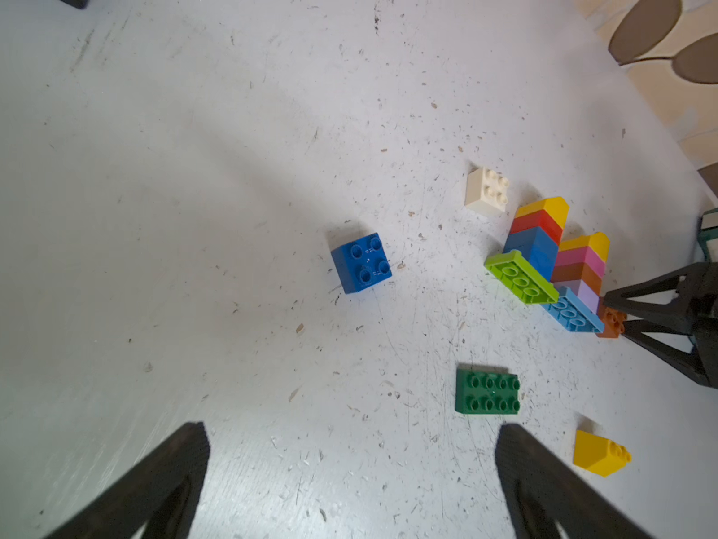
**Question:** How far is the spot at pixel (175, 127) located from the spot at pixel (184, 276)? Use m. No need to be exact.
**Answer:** 0.09 meters

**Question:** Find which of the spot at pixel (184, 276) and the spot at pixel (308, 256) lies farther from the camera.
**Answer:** the spot at pixel (308, 256)

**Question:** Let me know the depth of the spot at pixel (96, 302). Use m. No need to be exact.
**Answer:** 0.15 meters

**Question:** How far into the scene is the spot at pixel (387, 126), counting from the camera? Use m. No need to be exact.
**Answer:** 0.25 meters

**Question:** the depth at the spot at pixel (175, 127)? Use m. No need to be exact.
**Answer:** 0.18 meters

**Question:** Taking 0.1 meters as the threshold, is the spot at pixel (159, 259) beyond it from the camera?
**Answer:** yes

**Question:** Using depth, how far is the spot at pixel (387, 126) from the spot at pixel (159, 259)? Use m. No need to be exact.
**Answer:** 0.19 meters

